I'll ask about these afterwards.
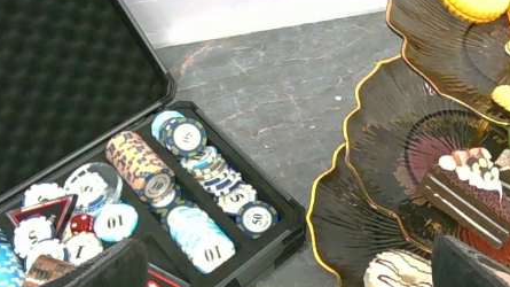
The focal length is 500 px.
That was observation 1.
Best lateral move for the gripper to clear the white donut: left.
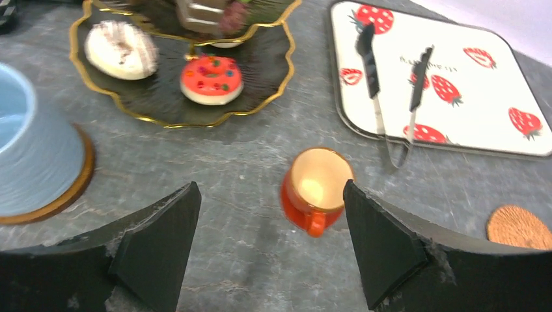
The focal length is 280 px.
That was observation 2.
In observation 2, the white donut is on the left.
